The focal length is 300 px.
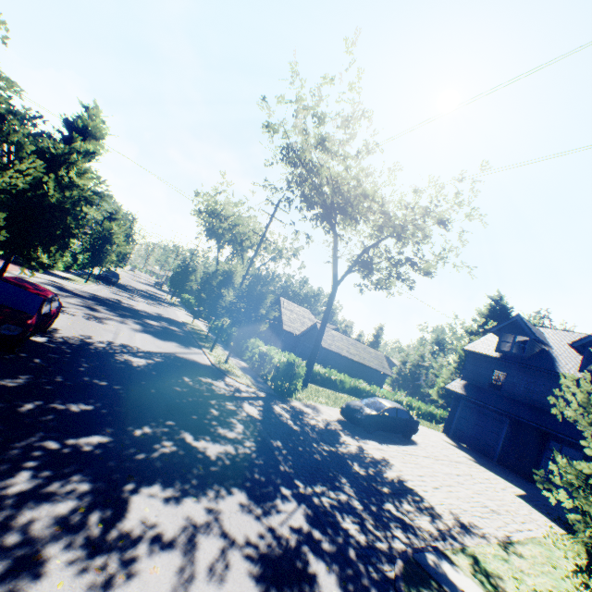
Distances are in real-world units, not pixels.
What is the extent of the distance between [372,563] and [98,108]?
34.4 metres

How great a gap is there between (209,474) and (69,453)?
2766 millimetres

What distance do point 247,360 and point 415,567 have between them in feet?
57.4

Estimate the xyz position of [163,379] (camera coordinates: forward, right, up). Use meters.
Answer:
(11.44, -5.13, -3.23)

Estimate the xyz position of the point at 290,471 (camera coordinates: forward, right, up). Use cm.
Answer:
(845, -15, -500)

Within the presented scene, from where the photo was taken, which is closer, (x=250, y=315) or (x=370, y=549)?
(x=370, y=549)

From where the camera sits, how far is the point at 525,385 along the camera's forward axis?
66.4 ft

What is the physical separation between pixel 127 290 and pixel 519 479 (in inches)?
1660

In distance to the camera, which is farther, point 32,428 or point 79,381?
point 79,381

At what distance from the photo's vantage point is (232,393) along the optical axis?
531 inches

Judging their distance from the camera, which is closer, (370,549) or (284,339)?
(370,549)

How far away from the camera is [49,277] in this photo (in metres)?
23.2

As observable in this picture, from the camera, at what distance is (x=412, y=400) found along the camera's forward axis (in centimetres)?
3453

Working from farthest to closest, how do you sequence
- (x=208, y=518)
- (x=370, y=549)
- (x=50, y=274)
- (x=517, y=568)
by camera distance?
1. (x=50, y=274)
2. (x=517, y=568)
3. (x=370, y=549)
4. (x=208, y=518)

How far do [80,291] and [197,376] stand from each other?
15.4 m

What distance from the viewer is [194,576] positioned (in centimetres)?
416

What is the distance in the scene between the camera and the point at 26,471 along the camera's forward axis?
15.4 feet

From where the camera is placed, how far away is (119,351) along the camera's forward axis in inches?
499

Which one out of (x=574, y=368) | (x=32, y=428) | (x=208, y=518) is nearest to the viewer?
(x=208, y=518)

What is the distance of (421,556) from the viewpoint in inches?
271

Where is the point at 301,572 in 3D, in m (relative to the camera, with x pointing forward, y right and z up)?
(5.04, 0.09, -4.70)

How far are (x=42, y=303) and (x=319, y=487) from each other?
33.2ft

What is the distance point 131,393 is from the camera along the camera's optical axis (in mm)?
9094
